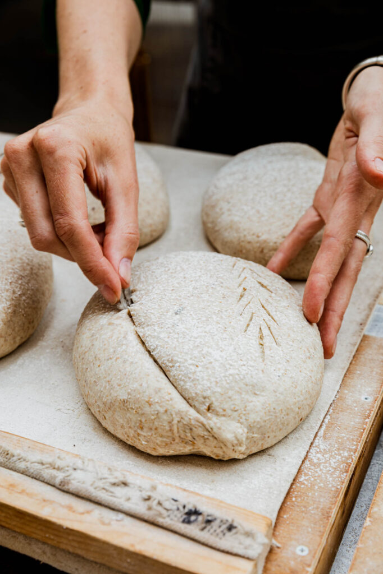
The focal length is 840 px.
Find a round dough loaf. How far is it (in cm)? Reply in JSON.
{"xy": [199, 358], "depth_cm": 65.8}
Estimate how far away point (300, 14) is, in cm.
93.2
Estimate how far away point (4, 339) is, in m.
0.74
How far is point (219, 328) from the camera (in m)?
0.68
